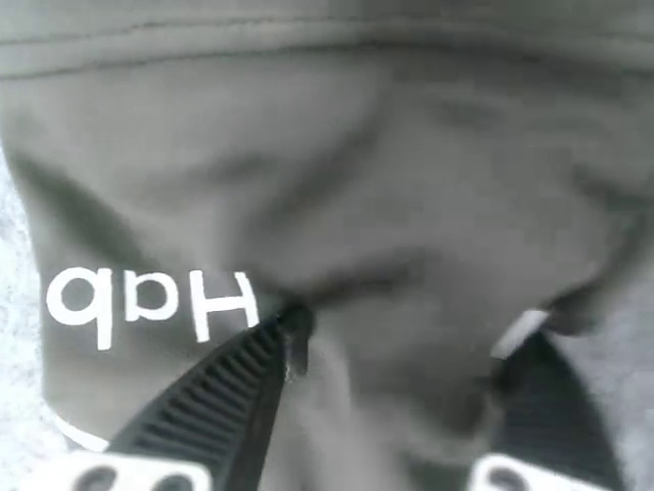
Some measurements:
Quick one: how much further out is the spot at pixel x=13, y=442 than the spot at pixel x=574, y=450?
0.071 metres.
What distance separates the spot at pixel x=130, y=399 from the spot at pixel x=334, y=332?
0.061 metres.
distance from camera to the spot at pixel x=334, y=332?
0.123 metres.
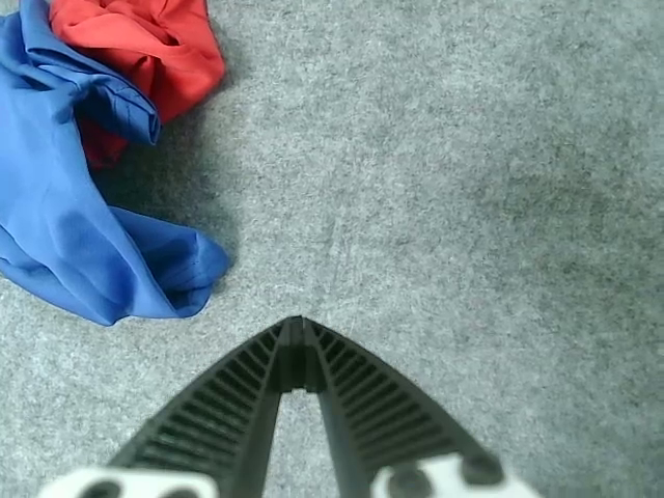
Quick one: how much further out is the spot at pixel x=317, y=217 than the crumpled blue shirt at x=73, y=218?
0.059 metres.
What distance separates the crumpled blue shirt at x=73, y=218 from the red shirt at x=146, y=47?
0.097 metres.
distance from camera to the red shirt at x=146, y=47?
0.245 metres.
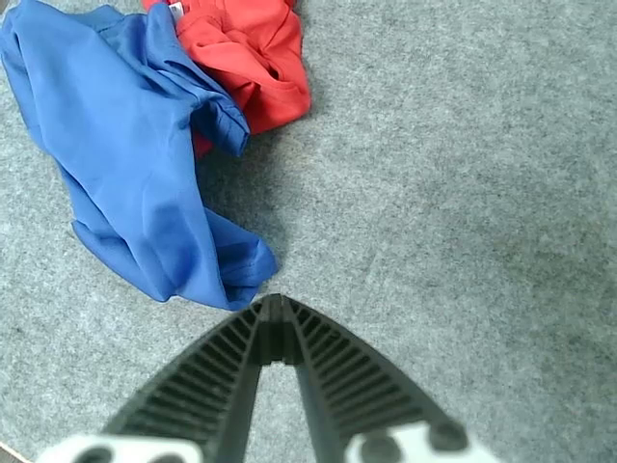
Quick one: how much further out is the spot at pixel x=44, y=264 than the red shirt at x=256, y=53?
0.047 metres.
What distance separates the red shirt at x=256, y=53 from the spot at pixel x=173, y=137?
0.092 metres.
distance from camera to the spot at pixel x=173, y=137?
0.233 metres.
